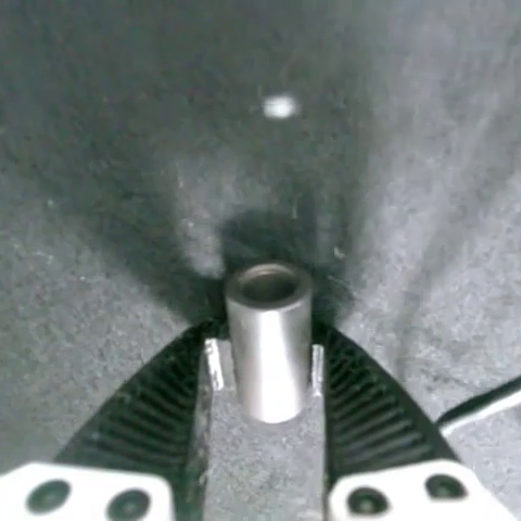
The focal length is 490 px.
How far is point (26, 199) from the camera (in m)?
0.120
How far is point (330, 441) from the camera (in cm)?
9.0
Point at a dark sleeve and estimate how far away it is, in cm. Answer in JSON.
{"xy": [266, 337], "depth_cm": 11.1}
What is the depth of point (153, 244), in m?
0.125
